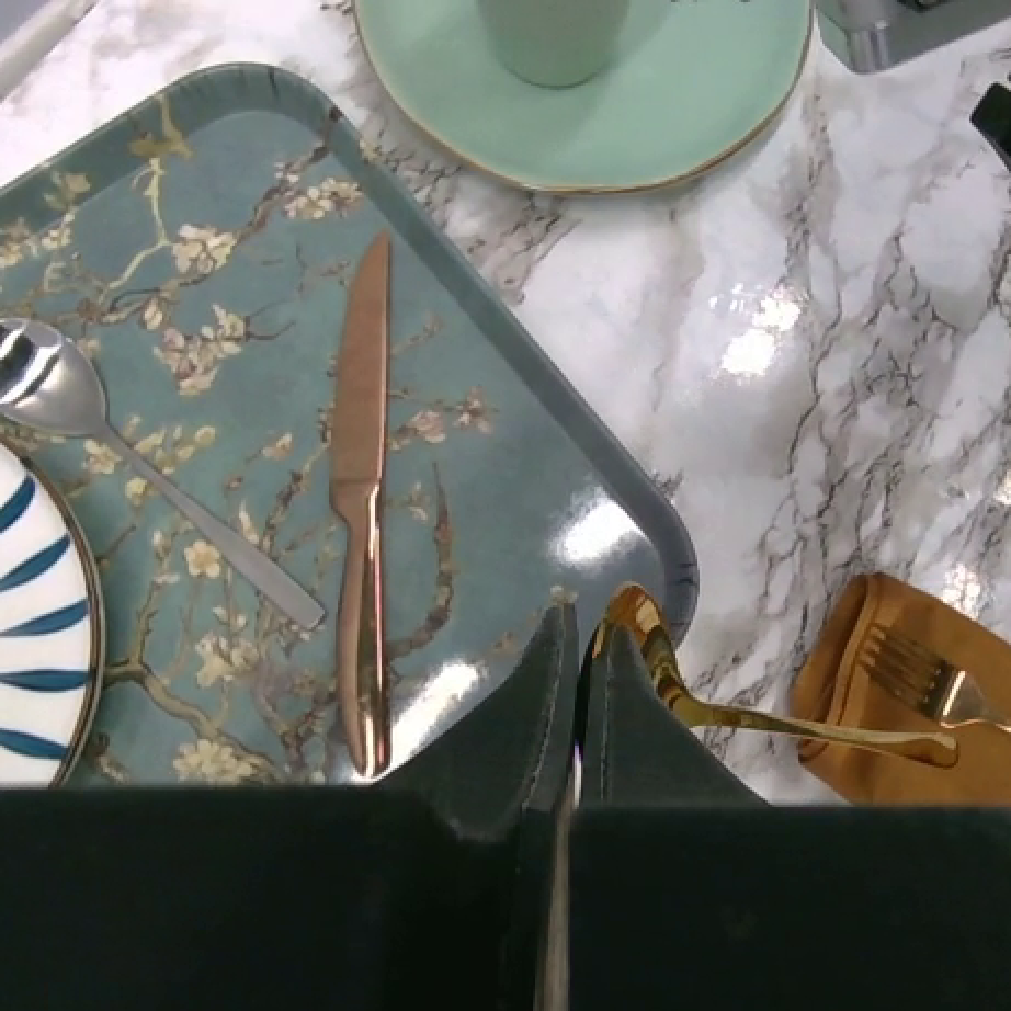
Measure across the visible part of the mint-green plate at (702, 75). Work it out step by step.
Physical size ≈ 16.7 cm
Opposite edges: (393, 96), (786, 96)
Apparent size = 786 − 393 = 393 px
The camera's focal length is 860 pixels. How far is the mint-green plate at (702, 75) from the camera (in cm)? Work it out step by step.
Distance from the camera = focal length × physical size ÷ apparent size = 860 × 16.7 ÷ 393 = 36.5 cm
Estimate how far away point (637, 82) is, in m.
0.376
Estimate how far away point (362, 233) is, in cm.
35.6
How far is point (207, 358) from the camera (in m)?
0.341
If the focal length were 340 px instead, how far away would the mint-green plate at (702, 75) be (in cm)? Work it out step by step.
Distance from the camera = focal length × physical size ÷ apparent size = 340 × 16.7 ÷ 393 = 14.4 cm
